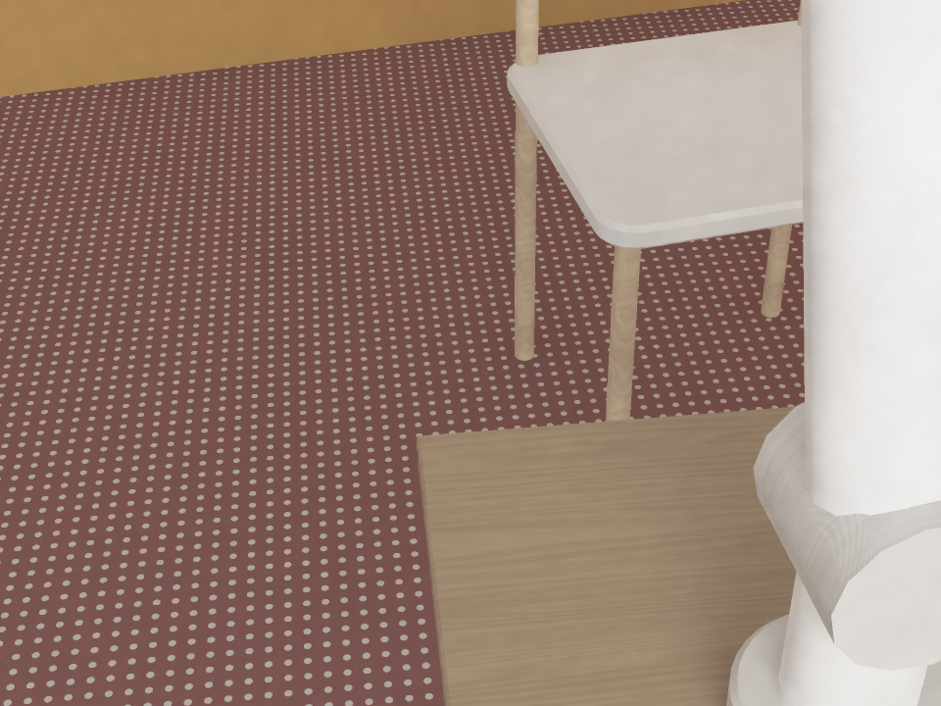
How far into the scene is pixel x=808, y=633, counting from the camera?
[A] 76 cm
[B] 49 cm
[A] 76 cm

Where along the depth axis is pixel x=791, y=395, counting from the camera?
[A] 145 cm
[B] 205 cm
[B] 205 cm

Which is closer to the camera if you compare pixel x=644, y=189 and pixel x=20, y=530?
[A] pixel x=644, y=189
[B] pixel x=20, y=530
[A] pixel x=644, y=189

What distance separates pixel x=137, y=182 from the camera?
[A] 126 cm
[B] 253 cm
[B] 253 cm

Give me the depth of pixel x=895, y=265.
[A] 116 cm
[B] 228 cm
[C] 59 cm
[C] 59 cm

